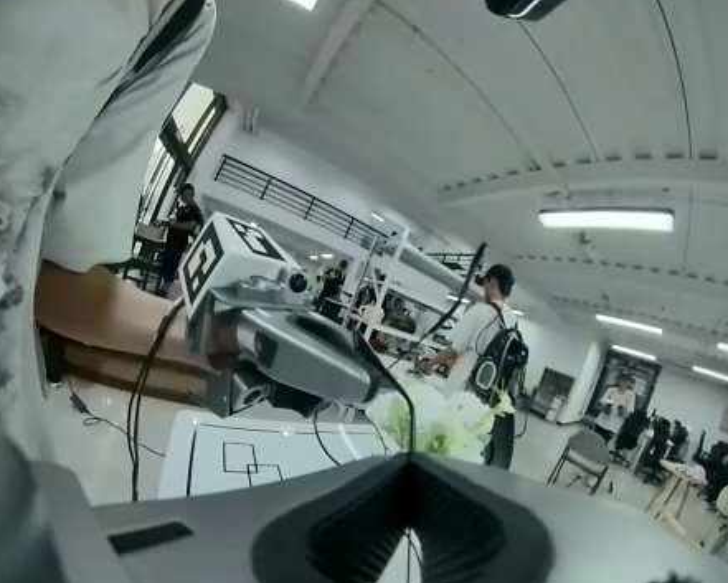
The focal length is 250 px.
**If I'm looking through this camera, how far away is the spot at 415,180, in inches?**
123.4 inches.

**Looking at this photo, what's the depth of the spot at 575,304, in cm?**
410.1 centimeters.

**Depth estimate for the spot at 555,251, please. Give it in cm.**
313.7 centimeters.

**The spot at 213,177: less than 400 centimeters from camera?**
No.

